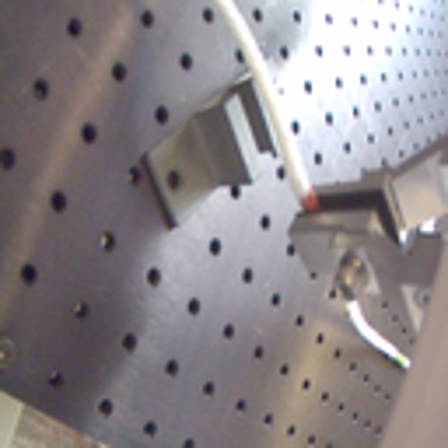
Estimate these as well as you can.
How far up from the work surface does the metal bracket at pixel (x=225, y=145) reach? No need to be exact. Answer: 29 mm
